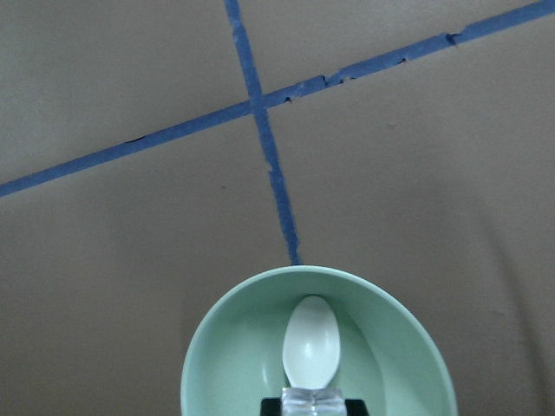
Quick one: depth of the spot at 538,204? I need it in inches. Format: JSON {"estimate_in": 8.9}
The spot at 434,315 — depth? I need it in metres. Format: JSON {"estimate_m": 0.236}
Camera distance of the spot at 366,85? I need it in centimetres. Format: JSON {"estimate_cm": 25.5}
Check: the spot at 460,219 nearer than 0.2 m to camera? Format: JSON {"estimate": false}
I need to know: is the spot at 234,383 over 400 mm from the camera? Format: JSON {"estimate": false}
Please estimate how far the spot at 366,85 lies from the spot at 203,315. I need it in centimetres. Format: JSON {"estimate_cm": 18.5}
